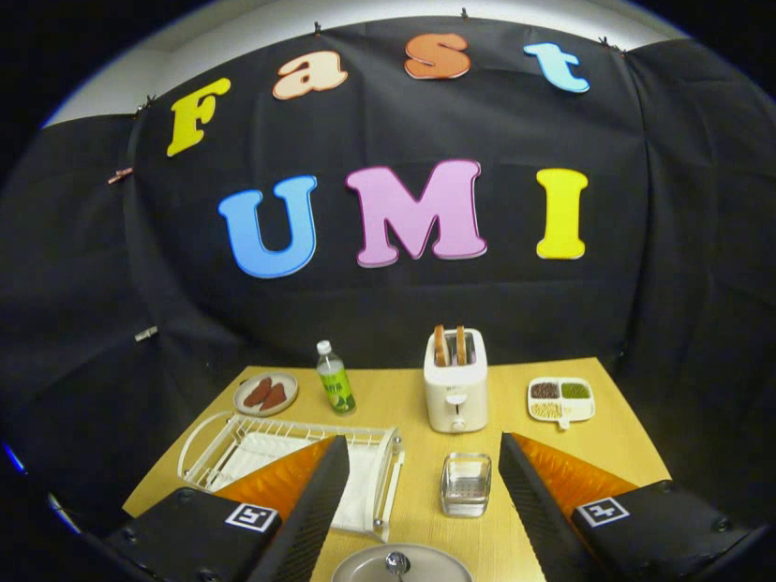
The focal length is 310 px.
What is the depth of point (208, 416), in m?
0.63
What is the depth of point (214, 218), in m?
0.70
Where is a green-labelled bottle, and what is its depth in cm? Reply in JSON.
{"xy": [332, 374], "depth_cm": 59.5}
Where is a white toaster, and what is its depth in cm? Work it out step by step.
Location: (457, 386)
Edges: (425, 381), (486, 380)
Size in the image = √((486 − 425)² + (381 − 380)²) = 61 px
Physical size ≈ 10.6 cm
Distance from the camera = focal length × physical size ÷ size in the image = 310 × 10.6 ÷ 61 = 53.9 cm
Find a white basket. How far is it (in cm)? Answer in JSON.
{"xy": [257, 440], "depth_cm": 54.9}
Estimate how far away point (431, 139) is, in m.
0.64
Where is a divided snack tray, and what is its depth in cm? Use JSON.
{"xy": [561, 402], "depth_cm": 58.8}
